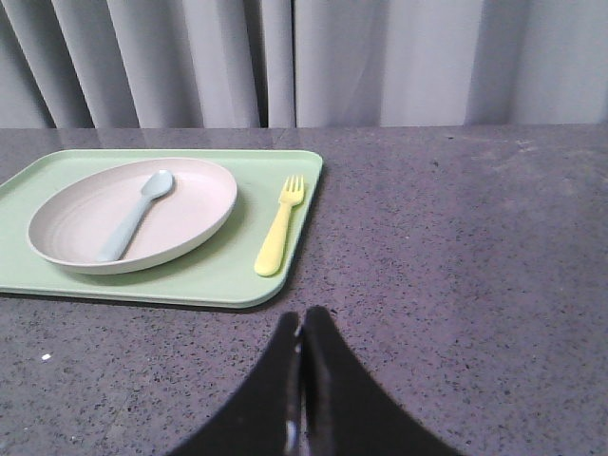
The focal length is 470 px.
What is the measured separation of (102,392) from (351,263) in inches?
8.26

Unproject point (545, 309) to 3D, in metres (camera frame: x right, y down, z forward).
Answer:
(0.175, 0.066, 0.337)

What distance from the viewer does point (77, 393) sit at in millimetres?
313

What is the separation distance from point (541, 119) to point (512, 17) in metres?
0.138

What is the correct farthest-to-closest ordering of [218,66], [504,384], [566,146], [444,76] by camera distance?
[218,66], [444,76], [566,146], [504,384]

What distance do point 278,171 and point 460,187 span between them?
0.204 m

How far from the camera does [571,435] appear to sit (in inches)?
10.17

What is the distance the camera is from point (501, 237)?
411 mm

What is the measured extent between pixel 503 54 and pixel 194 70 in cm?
41.8

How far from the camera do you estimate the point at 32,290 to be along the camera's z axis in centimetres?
39.7

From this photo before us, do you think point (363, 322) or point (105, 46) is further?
point (105, 46)

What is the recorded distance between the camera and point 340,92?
649 mm

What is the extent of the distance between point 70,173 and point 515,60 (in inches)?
22.76

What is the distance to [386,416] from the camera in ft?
0.228

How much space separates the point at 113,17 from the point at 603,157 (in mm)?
633

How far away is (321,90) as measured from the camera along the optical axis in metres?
0.641

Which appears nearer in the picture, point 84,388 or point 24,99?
point 84,388

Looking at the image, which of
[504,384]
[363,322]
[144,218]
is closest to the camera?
[504,384]

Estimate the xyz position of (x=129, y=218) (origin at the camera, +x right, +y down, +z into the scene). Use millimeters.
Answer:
(-173, 1, 474)

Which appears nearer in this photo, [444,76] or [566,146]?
[566,146]

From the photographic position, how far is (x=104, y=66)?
715 millimetres

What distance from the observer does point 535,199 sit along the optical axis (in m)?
0.458

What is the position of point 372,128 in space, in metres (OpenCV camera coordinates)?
(0.098, -0.121, 0.641)
